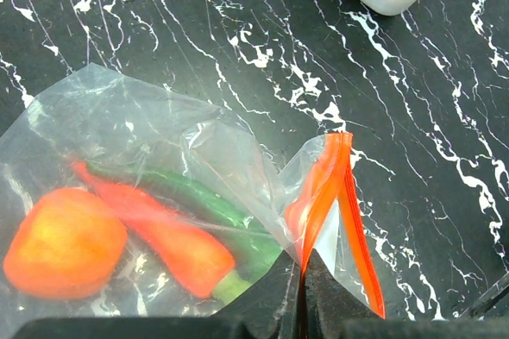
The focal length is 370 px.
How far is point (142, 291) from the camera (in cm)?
28.2
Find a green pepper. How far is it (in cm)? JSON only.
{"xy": [241, 234], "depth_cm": 29.0}
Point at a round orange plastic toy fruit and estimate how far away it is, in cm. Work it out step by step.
Position in the image: (68, 244)
Opposite edges: (43, 297), (92, 194)
Size in the image = sqrt((92 - 43)**2 + (297 - 194)**2) = 114 px
True size ~ 8.1 cm
Distance from the camera = focal length * true size / size in the image = 370 * 8.1 / 114 = 26.3 cm
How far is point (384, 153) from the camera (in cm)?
37.6
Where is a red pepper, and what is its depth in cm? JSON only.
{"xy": [198, 260], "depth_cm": 28.2}
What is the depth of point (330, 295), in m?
0.094
